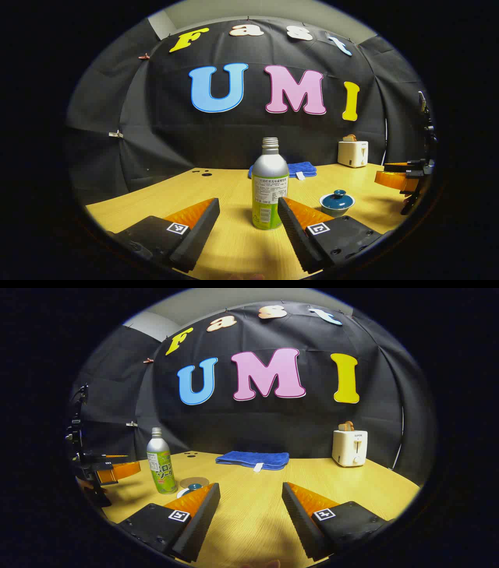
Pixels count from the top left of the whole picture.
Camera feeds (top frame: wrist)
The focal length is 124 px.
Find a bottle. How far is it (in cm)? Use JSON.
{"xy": [269, 186], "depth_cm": 18.1}
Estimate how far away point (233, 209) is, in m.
0.270
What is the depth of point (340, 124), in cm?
56.7
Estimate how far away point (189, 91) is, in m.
0.557
